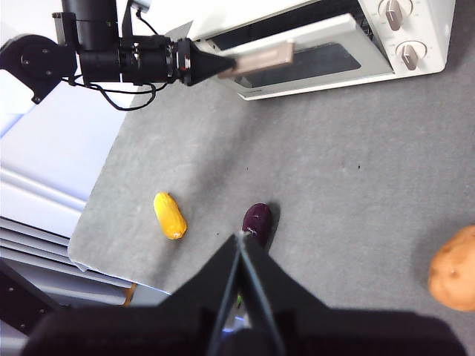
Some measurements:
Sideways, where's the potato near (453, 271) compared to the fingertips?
0.209 meters to the right
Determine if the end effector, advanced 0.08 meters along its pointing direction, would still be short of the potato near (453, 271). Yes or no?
yes
